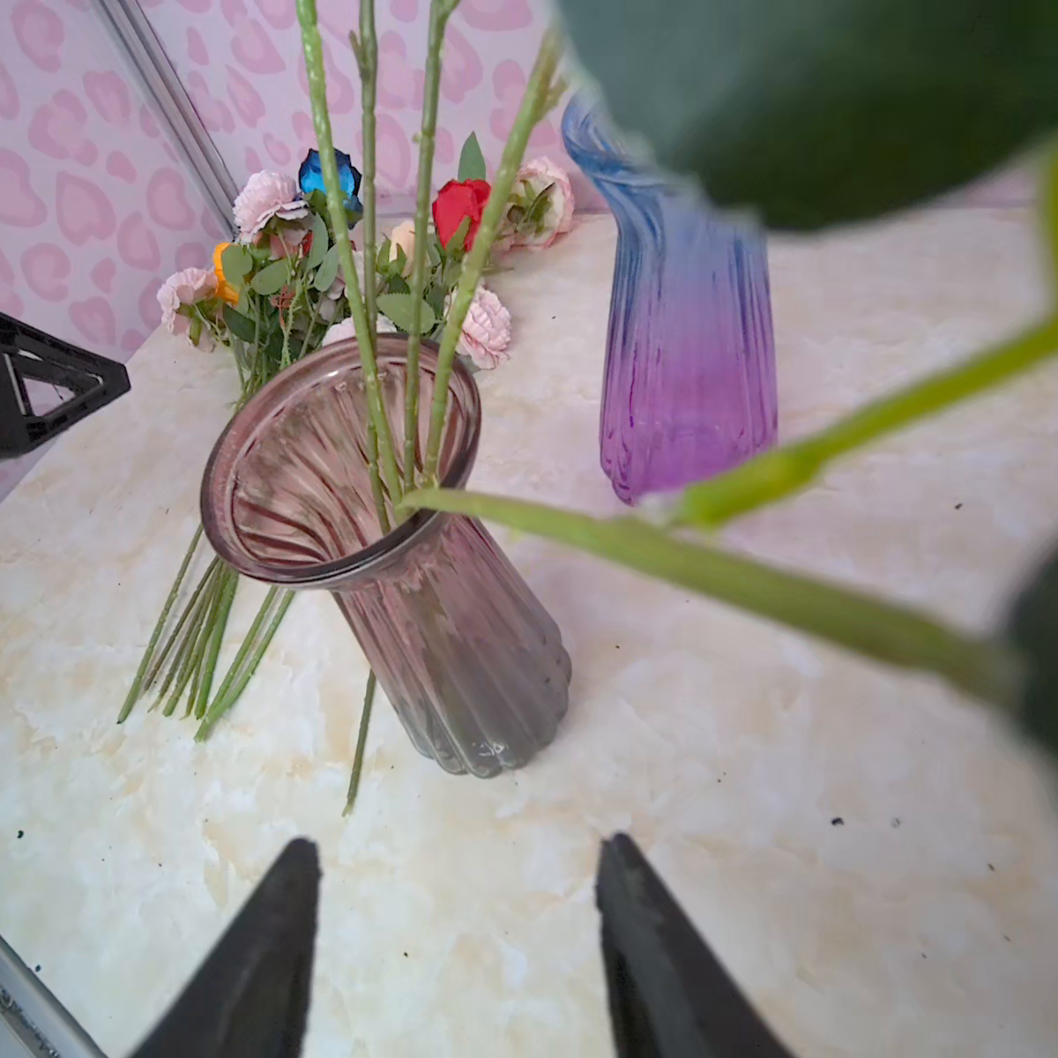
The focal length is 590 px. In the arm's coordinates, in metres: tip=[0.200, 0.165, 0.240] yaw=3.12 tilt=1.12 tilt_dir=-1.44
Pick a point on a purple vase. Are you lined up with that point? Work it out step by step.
Purple vase: at (689, 343)
Going straight down, the gripper lands at: (598, 950)
Offset right in the image ≈ 0.090 m
Offset up in the image ≈ 0.217 m
Image right, in the arm's axes = (cos(yaw), sin(yaw)) = (cos(3.12), sin(3.12)) = (-1.000, 0.022)
Image up, in the arm's axes = (-sin(yaw), cos(yaw)) = (-0.022, -1.000)
Move = offset right × image right + offset up × image up = 0.090 × (-1.000, 0.022) + 0.217 × (-0.022, -1.000) = (-0.095, -0.215) m
Goal = tip + move = (0.200, 0.165) + (-0.095, -0.215) = (0.105, -0.050) m
Length of the move = √((-0.095)² + (-0.215)²) = 0.235 m
Lined up (within 0.02 m)? 0.235 ≥ 0.02, so no
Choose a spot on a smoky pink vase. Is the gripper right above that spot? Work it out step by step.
Smoky pink vase: at (460, 641)
Going straight down, the gripper lands at: (598, 950)
Offset right in the image ≈ -0.028 m
Offset up in the image ≈ 0.092 m
Image right, in the arm's axes = (cos(yaw), sin(yaw)) = (cos(3.12), sin(3.12)) = (-1.000, 0.022)
Image up, in the arm's axes = (-sin(yaw), cos(yaw)) = (-0.022, -1.000)
Move = offset right × image right + offset up × image up = -0.028 × (-1.000, 0.022) + 0.092 × (-0.022, -1.000) = (0.026, -0.093) m
Goal = tip + move = (0.200, 0.165) + (0.026, -0.093) = (0.226, 0.072) m
Length of the move = √(0.026² + (-0.093)²) = 0.097 m
Lined up (within 0.02 m)? 0.097 ≥ 0.02, so no
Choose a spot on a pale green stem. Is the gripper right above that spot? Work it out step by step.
Pale green stem: at (548, 56)
Going straight down, the gripper lands at: (598, 950)
Offset right in the image ≈ 0.040 m (measured in the arm's xy plane; from this camera angle, the point appears left of the landing spot)
Offset up in the image ≈ 0.138 m
Image right, in the arm's axes = (cos(yaw), sin(yaw)) = (cos(3.12), sin(3.12)) = (-1.000, 0.022)
Image up, in the arm's axes = (-sin(yaw), cos(yaw)) = (-0.022, -1.000)
Move = offset right × image right + offset up × image up = 0.040 × (-1.000, 0.022) + 0.138 × (-0.022, -1.000) = (-0.043, -0.137) m
Goal = tip + move = (0.200, 0.165) + (-0.043, -0.137) = (0.157, 0.028) m
Length of the move = √((-0.043)² + (-0.137)²) = 0.144 m
Lined up (within 0.02 m)? 0.144 ≥ 0.02, so no
